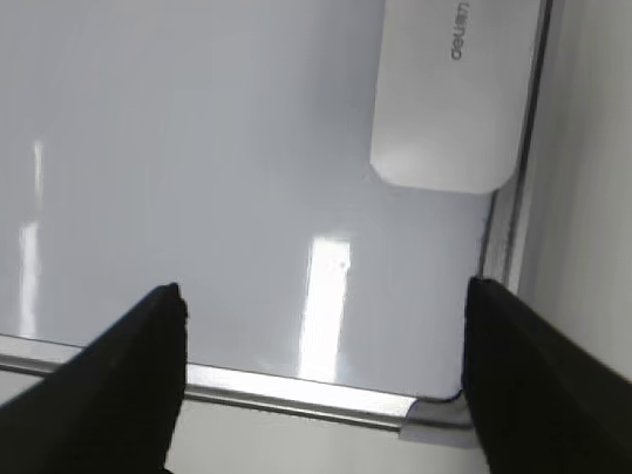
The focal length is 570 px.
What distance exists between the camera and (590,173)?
26.5 centimetres

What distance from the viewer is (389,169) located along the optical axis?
0.808ft

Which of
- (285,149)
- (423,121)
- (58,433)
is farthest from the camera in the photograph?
(285,149)

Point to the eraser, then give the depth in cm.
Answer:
(456, 69), 23.5 cm

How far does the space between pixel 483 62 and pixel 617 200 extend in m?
0.096

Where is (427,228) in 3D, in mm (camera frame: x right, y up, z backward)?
(52, 4, -270)

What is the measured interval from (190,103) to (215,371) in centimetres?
13.3

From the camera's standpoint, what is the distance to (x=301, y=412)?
0.976 ft

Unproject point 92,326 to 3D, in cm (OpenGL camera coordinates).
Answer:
(-11.3, -4.5, -30.0)

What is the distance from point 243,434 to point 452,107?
0.642ft

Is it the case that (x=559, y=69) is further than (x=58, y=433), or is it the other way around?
(x=559, y=69)

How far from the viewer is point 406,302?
27.8cm

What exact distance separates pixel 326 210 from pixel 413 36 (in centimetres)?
8.9

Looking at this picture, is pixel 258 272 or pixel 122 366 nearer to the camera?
pixel 122 366

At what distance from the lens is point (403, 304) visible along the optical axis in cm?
27.8

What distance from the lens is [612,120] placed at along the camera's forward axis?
26.0cm

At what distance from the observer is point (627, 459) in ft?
0.210

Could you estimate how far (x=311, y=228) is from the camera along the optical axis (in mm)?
278
